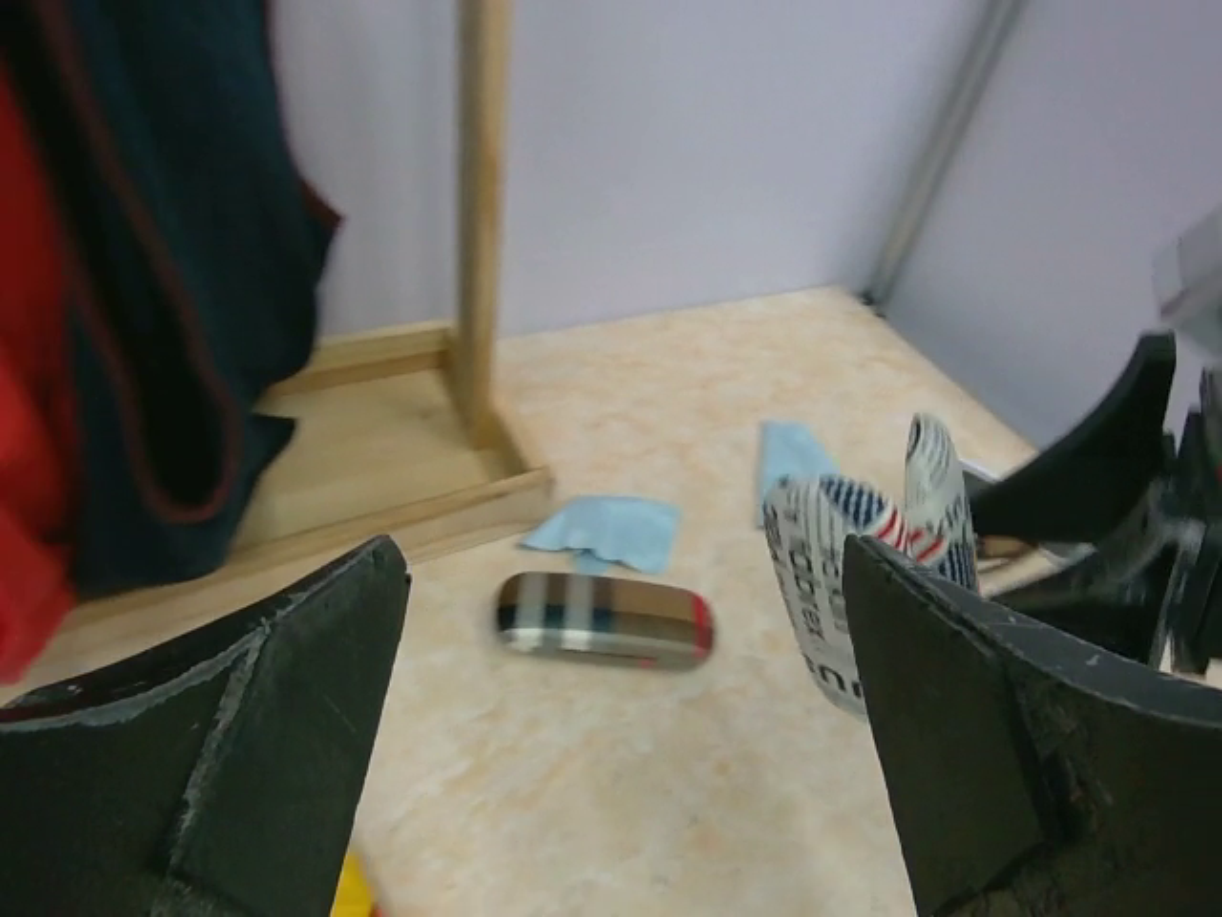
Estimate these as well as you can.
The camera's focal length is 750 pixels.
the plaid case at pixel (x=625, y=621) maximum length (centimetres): 15.2
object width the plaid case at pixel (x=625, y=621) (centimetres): 5.9
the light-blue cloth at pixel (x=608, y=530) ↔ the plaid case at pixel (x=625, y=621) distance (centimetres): 11.3
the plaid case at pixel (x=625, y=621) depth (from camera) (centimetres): 51.7
